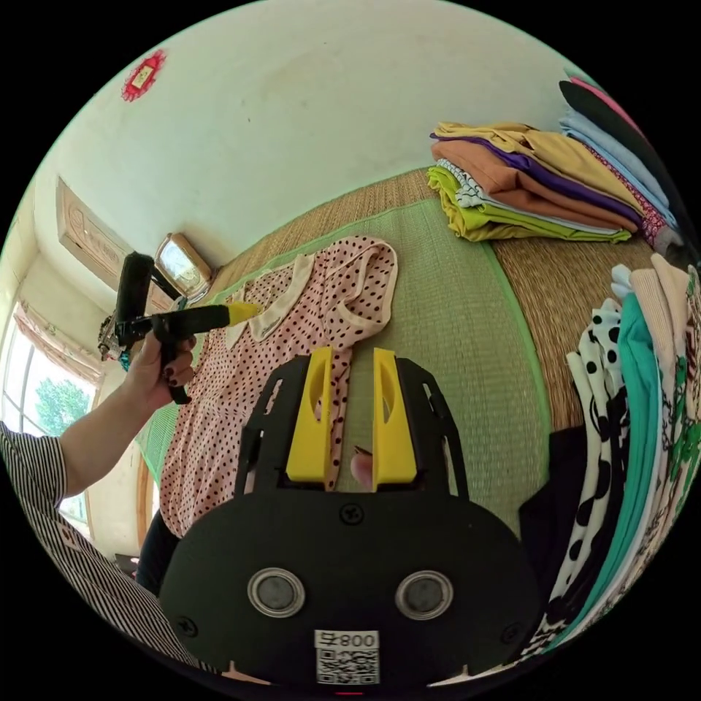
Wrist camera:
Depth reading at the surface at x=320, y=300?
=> ~10.5 inches.
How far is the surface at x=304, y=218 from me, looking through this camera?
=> ~18.8 inches.
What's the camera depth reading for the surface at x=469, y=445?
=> ~4.7 inches.
